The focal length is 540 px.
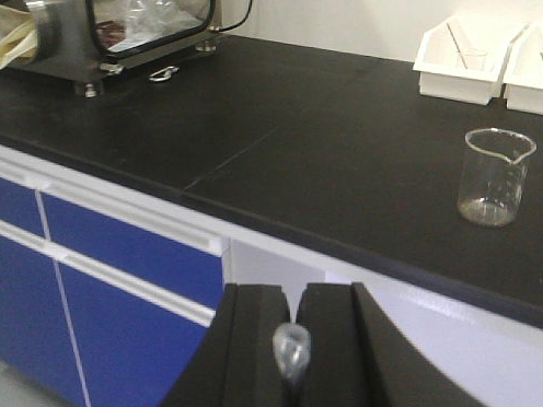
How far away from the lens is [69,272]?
100.3 centimetres

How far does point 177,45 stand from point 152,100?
0.231 m

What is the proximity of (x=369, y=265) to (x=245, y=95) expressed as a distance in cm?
54.1

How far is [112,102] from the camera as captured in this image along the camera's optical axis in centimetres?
101.5

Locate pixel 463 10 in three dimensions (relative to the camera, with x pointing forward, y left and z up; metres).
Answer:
(1.115, -0.406, 0.409)

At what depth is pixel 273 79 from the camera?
112.8cm

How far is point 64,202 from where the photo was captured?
0.911 meters

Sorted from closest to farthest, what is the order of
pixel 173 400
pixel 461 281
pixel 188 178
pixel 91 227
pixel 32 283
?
pixel 173 400, pixel 461 281, pixel 188 178, pixel 91 227, pixel 32 283

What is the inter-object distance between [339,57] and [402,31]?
0.504ft

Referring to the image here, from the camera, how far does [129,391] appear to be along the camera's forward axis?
1078 millimetres

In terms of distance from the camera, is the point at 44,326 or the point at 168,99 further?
the point at 44,326

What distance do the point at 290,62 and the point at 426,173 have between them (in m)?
0.582

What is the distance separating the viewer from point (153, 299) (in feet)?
2.945

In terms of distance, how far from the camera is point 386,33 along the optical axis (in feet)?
4.014

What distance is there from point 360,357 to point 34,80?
3.869ft

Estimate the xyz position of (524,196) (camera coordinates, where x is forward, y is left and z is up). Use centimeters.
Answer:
(69.3, -32.9, 0.9)

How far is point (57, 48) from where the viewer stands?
3.258ft

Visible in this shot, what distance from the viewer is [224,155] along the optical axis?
0.814m

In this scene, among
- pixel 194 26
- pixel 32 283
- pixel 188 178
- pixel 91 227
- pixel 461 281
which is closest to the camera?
pixel 461 281

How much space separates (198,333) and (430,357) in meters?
0.396

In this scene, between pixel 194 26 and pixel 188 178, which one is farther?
pixel 194 26

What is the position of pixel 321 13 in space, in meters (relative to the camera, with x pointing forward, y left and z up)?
(1.286, -0.120, 0.460)
